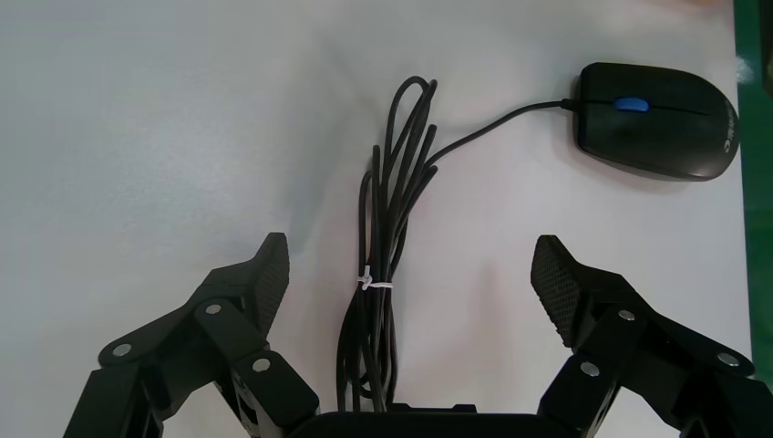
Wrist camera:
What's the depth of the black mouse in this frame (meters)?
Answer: about 0.211m
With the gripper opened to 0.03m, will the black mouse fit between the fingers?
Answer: nope
